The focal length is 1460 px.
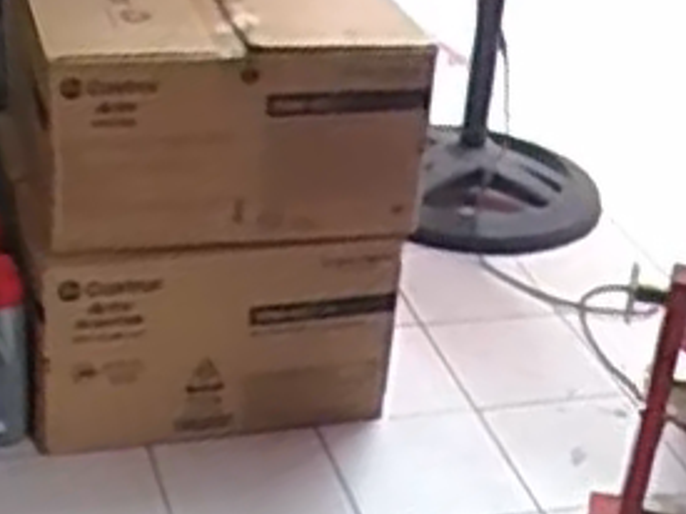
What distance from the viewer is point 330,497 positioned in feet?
5.395

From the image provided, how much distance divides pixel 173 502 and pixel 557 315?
2.440 ft

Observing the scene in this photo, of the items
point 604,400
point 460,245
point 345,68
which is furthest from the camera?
point 460,245

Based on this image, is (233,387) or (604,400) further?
(604,400)

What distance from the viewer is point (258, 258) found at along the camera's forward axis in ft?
5.417

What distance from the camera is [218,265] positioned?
1.637 m

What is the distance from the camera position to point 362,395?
177.1 cm

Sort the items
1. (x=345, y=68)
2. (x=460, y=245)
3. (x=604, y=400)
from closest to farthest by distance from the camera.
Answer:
(x=345, y=68)
(x=604, y=400)
(x=460, y=245)

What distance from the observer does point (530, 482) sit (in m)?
1.727

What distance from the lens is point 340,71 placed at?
1.578 meters

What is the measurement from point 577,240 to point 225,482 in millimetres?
930

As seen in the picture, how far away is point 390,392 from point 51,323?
437mm

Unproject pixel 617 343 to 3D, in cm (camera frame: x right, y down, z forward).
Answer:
(37.9, 11.9, 204.5)

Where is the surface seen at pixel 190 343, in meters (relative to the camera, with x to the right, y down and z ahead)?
(-0.174, 0.099, 1.669)

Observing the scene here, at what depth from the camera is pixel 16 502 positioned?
5.292ft

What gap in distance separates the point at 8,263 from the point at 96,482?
0.270m

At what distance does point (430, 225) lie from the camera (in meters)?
2.366

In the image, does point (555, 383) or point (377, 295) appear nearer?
point (377, 295)

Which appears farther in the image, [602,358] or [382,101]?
[602,358]

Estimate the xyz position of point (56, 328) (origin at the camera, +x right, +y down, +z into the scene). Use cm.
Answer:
(-31.9, 7.9, 161.4)

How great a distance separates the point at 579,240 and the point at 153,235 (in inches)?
38.36

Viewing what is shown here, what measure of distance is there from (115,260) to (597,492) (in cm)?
60.6

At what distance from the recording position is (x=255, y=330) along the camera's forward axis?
1685 mm
